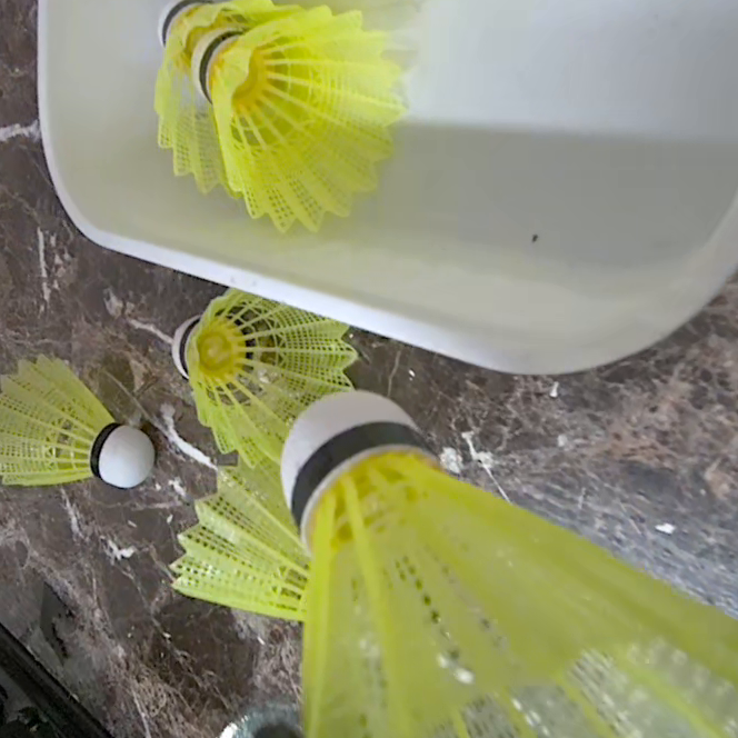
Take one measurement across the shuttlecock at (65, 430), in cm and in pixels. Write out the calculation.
Physical size ≈ 5.6 cm
Opposite edges: (64, 482), (67, 364)
Apparent size = √((67 − 64)² + (482 − 364)²) = 118 px
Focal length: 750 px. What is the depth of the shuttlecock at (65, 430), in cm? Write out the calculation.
Depth = focal length × physical size / apparent size = 750 × 5.6 / 118 = 35.6 cm
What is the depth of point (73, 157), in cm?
27.1
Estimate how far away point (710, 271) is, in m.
0.128
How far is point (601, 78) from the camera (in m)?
0.200
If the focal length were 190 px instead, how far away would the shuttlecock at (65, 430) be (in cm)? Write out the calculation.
Depth = focal length × physical size / apparent size = 190 × 5.6 / 118 = 9.0 cm
